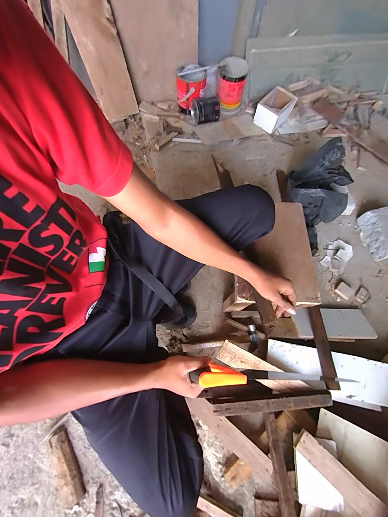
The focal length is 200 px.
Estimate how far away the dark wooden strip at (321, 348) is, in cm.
63.3
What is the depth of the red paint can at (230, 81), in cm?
106.7
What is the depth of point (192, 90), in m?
0.973
